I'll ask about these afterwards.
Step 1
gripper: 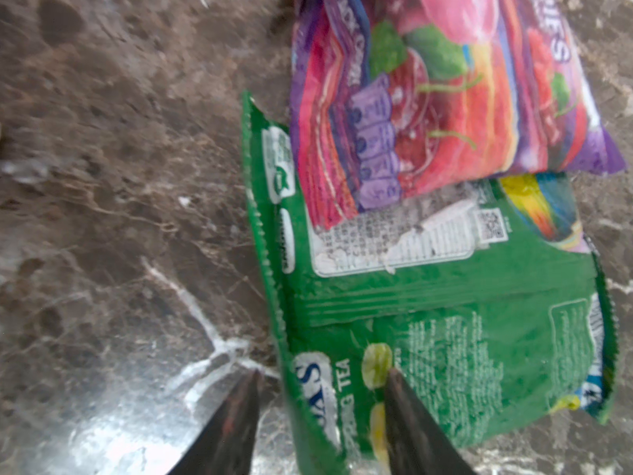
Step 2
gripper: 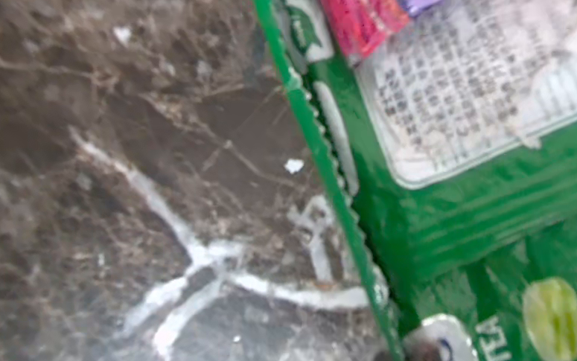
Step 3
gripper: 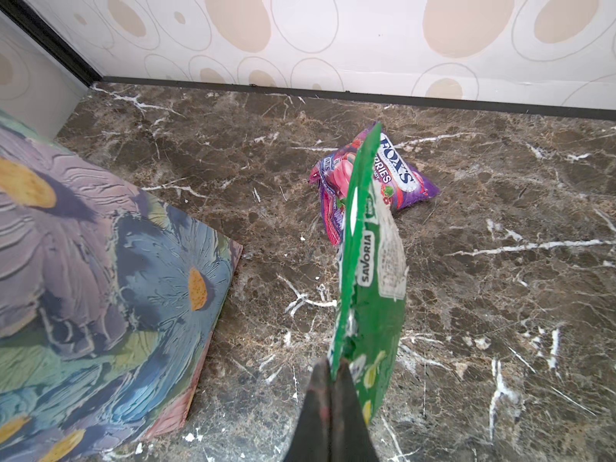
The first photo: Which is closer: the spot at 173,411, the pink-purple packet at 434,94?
Going with the pink-purple packet at 434,94.
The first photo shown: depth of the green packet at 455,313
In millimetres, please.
The depth is 90 mm.
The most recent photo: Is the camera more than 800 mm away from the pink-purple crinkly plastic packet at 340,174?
no
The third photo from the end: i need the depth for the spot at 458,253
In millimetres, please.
It's roughly 92 mm from the lens.
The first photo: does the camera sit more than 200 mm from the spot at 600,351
no
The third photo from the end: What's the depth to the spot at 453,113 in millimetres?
Maybe 75 mm.
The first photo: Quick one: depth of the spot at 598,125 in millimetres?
About 108 mm.
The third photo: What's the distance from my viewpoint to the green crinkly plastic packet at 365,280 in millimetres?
Somewhere near 98 mm.
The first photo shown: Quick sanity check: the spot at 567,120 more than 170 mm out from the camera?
no
